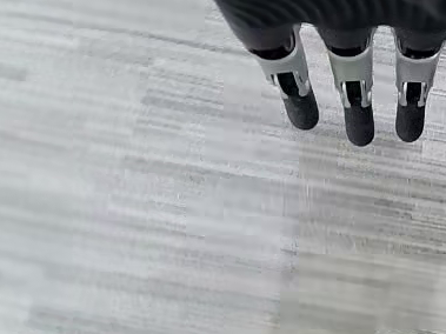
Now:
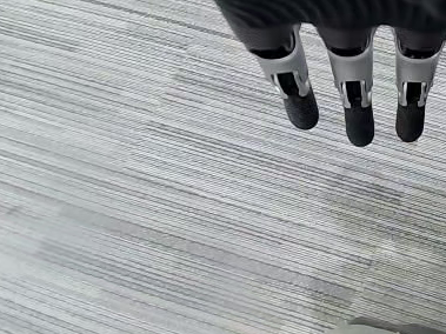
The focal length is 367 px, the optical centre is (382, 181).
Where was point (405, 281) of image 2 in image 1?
[426, 301]
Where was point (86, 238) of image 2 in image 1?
[78, 298]
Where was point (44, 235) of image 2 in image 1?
[31, 301]
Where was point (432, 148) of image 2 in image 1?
[438, 153]
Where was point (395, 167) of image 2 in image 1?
[402, 179]
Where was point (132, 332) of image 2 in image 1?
out of view
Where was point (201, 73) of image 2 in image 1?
[173, 97]
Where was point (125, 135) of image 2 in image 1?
[99, 178]
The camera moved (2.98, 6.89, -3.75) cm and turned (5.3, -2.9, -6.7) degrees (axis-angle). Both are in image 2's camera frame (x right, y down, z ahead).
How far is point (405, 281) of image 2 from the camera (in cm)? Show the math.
In image 1: (426, 301)
Lens distortion: small
With the camera's turn undone = (426, 301) rotated by (-5.3, 2.9, 6.7) degrees = (430, 346)
Shift in y = 346 − 281 = 65 px
Pixels from centre = 346 − 181 = 165 px
Depth = (focal length × move down − pixels from centre × move ahead) ÷ shift = (367 × 6.89 − 165 × (-3.75)) ÷ 65 = (2528.63 − (-618.75)) ÷ 65 = 3147.38 ÷ 65 = 48.4 cm
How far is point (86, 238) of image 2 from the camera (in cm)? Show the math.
In image 1: (78, 298)
Lens distortion: small
With the camera's turn undone = (78, 298) rotated by (-5.3, 2.9, 6.7) degrees = (87, 295)
Shift in y = 295 − 238 = 57 px
Pixels from centre = 295 − 181 = 114 px
Depth = (focal length × move down − pixels from centre × move ahead) ÷ shift = (367 × 6.89 − 114 × (-3.75)) ÷ 57 = (2528.63 − (-427.5)) ÷ 57 = 2956.13 ÷ 57 = 51.9 cm
